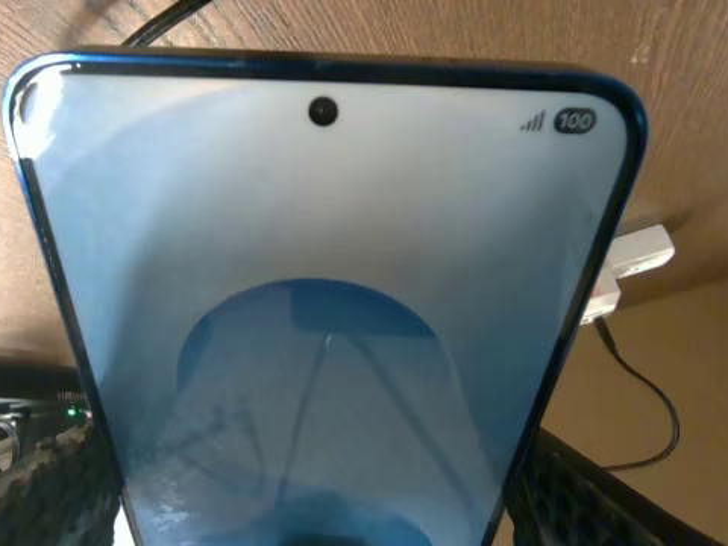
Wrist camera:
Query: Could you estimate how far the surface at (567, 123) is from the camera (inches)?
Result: 2.4 in
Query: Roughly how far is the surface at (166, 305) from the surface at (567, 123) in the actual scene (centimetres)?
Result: 5.9 cm
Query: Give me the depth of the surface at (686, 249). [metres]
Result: 0.544 m
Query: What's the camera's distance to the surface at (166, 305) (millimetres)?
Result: 70 mm
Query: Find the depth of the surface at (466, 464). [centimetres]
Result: 8.8 cm
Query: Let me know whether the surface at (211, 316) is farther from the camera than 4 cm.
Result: yes
